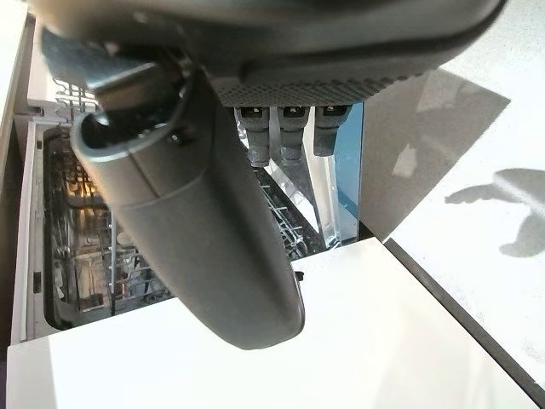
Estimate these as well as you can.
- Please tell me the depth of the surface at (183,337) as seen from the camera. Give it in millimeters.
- 359 millimeters from the camera.
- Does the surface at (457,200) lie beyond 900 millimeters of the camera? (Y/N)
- N.
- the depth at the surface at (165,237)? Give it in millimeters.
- Roughly 67 millimeters from the viewpoint.
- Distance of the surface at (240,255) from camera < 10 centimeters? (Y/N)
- Y.
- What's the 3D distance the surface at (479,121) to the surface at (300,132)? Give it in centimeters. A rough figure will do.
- That's roughly 53 centimeters.
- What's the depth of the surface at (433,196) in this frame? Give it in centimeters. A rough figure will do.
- I'd estimate 59 centimeters.
